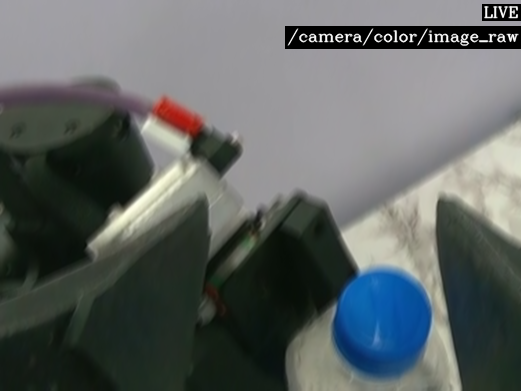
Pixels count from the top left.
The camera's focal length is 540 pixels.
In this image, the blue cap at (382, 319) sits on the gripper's right.
